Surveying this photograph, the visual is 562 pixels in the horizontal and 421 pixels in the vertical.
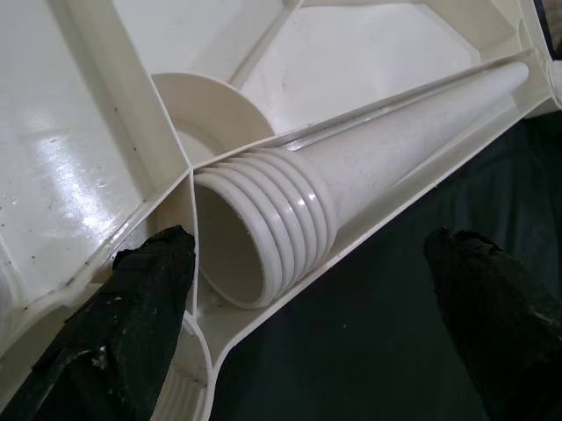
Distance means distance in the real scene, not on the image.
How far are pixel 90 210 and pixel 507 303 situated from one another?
0.101 meters

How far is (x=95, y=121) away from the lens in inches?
4.08

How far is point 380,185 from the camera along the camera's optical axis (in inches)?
5.74

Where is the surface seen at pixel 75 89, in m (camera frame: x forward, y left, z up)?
(0.103, 0.060, 0.034)

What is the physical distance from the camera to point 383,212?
0.152 metres

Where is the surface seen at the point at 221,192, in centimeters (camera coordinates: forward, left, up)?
(9.7, 1.6, 0.4)

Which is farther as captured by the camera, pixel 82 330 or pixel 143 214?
pixel 143 214

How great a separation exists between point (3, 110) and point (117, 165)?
0.110 ft

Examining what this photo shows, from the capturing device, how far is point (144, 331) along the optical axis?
0.068 metres

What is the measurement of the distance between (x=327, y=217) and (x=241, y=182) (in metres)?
0.029

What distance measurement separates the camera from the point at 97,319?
0.201 feet

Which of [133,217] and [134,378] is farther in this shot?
[133,217]

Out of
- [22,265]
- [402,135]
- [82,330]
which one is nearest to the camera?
[82,330]

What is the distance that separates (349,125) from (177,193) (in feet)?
0.290

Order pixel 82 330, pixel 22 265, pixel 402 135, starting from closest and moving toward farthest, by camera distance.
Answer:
pixel 82 330, pixel 22 265, pixel 402 135

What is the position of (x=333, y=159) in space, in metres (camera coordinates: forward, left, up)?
(0.130, -0.020, 0.017)

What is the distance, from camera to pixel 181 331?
0.096 metres

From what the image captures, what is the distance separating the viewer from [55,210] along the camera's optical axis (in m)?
0.092

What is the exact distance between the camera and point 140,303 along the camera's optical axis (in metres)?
0.066

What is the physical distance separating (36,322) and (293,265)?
2.61 inches

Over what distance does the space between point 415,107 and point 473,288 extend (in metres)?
0.126

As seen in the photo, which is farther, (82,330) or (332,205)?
(332,205)

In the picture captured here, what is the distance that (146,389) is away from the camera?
6.9 cm
